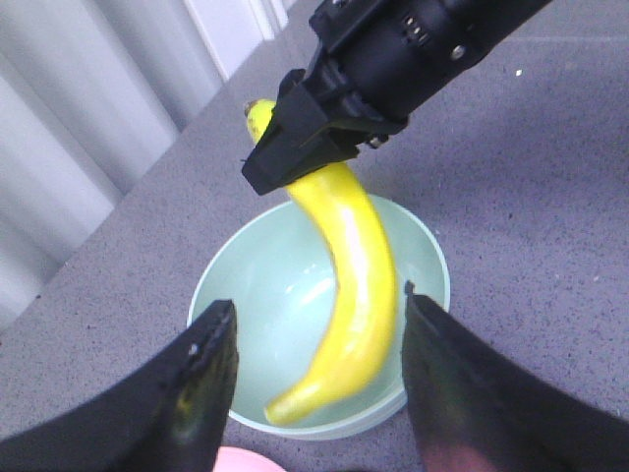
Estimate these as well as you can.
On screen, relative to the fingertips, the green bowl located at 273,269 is higher.
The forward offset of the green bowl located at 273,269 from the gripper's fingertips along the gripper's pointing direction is 11.5 inches.
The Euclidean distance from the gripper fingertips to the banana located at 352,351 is 7.7 inches.
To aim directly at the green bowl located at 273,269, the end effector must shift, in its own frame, down.
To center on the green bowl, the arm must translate left.
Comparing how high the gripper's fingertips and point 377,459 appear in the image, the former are higher.
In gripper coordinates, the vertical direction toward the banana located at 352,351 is down.
